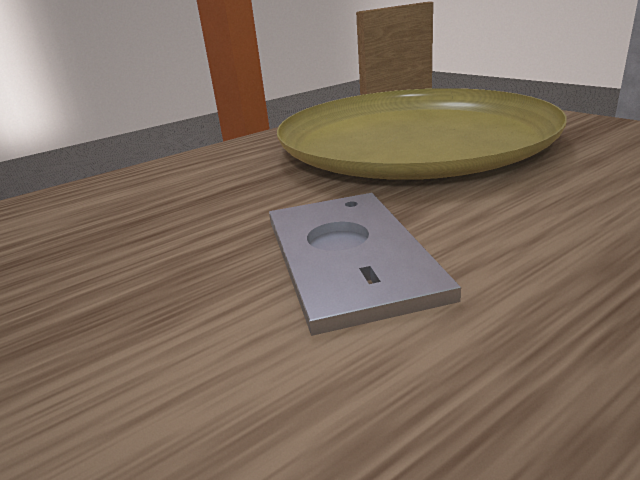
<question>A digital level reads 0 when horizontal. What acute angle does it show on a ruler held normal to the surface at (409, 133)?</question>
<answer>~90°.</answer>
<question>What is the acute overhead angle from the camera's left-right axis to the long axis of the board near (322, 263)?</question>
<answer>~76°.</answer>
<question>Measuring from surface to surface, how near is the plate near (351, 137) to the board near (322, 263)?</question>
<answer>~2 cm.</answer>
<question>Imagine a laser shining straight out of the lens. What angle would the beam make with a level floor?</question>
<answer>~28°.</answer>
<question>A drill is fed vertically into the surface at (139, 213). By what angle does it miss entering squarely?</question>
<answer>~0°.</answer>
